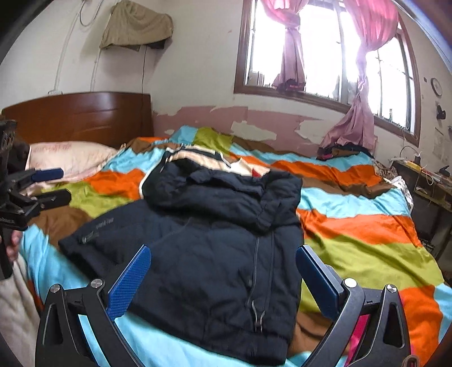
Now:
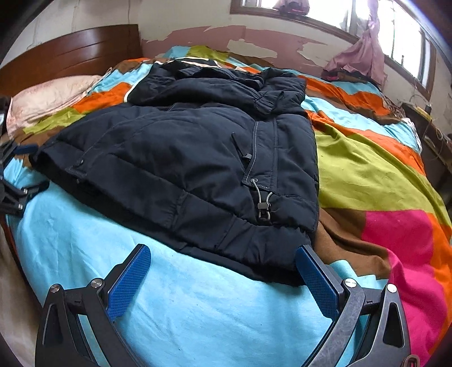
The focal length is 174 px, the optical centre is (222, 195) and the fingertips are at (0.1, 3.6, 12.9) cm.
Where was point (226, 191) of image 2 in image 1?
[235, 314]
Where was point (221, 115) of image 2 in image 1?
[229, 246]
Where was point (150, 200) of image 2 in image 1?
[187, 322]
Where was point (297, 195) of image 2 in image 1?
[281, 315]
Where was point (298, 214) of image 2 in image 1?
[280, 328]
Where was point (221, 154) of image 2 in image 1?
[231, 289]
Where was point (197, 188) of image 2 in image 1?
[217, 316]
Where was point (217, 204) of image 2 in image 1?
[229, 325]
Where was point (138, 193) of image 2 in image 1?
[178, 317]
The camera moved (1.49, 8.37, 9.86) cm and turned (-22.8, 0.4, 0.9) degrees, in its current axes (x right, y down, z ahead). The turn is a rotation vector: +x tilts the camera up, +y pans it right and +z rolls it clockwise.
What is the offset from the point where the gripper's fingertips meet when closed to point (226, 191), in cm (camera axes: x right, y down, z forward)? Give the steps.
Same point in image 1: (235, 314)
Lens distortion: too large to triangulate
Estimated depth ≈ 15.5 cm
Right of the camera = (x − centre x) × depth / focal length = (226 − 222) × 15.5 / 174 = 0.4 cm
Down from the camera = (y − centre y) × depth / focal length = (191 − 195) × 15.5 / 174 = -0.4 cm
From the fingertips = (right, down, depth) − fingertips = (0.4, -0.4, 15.5) − (0.1, 3.6, 12.9) = (0.3, -4.0, 2.6) cm
If I closed now, would that point be between the fingertips? no
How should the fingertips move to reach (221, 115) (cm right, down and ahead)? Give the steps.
Same point in image 1: (229, 246)
Lens distortion: too large to triangulate
Estimated depth ≈ 24.3 cm
Right of the camera ≈ -0.3 cm
Down from the camera ≈ -12.2 cm
From the fingertips = (right, down, depth) − fingertips = (-0.3, -12.2, 24.3) − (0.1, 3.6, 12.9) = (-0.4, -15.8, 11.4) cm
If I closed now, would that point be between the fingertips? no
